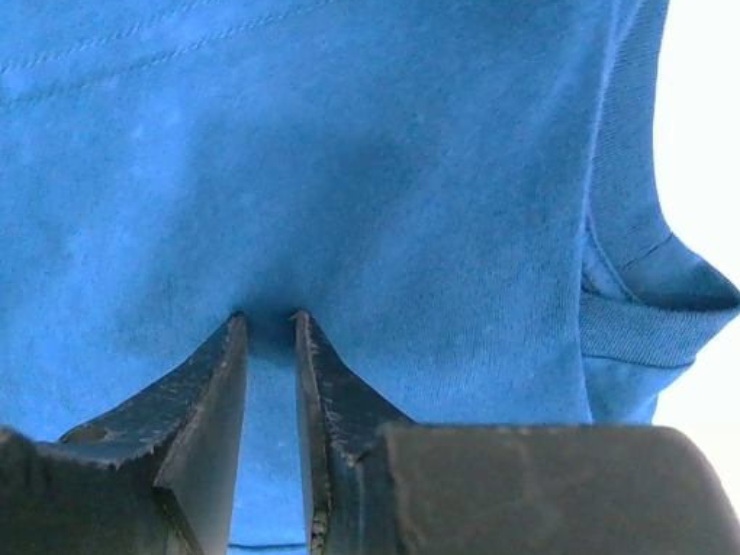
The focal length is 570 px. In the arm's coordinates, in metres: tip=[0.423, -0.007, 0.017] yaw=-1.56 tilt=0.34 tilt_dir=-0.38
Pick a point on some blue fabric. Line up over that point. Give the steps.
Blue fabric: at (112, 130)
Spot straight below the gripper: (269, 328)
Error right in the picture ≈ -0.031 m
Error up in the picture ≈ 0.054 m
Picture right, in the arm's axes = (cos(yaw), sin(yaw)) = (cos(-1.56), sin(-1.56)) = (0.011, -1.000)
Picture up, in the arm's axes = (-sin(yaw), cos(yaw)) = (1.000, 0.011)
Move = error right * picture right + error up * picture up = -0.031 * (0.011, -1.000) + 0.054 * (1.000, 0.011) = (0.054, 0.032) m
Target = tip + move = (0.423, -0.007) + (0.054, 0.032) = (0.477, 0.025) m
Length of the move = sqrt(0.054^2 + 0.032^2) = 0.063 m
Lined up before moving (within 0.02 m)? 0.063 >= 0.02, so no
